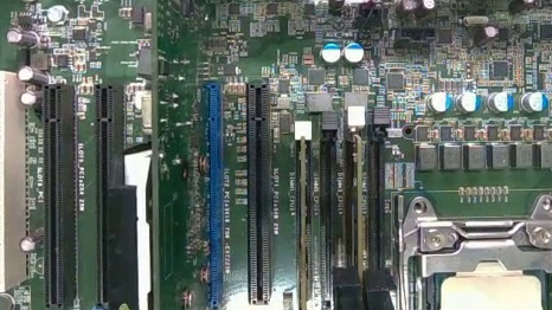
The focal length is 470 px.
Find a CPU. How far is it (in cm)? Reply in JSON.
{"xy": [493, 304], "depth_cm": 19.5}
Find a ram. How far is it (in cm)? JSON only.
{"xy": [353, 198], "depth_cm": 19.6}
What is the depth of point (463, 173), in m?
0.203
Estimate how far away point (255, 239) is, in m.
0.196
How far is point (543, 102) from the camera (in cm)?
19.6
